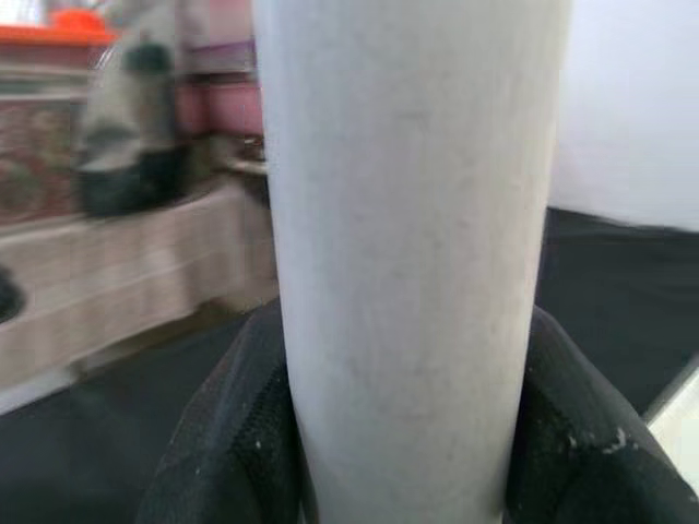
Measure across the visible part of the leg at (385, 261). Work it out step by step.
Actual span ~ 3.4 cm
Edges: (277, 261), (538, 261)
Span in the image = 538 - 277 = 261 px
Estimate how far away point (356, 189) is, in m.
0.05
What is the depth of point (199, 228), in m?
0.77
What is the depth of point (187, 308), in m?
0.76
